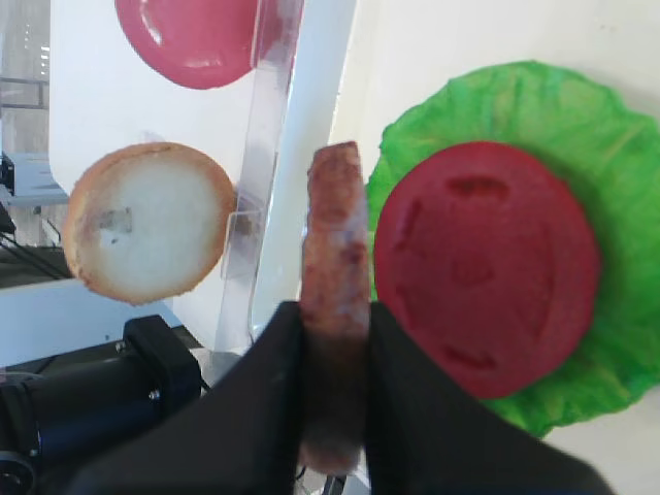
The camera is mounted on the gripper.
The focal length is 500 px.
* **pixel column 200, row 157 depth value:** 0.289 meters.
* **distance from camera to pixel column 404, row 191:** 0.184 meters.
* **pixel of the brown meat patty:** column 335, row 227
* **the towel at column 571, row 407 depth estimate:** Not in the image.
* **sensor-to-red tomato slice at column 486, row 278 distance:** 0.162 meters.
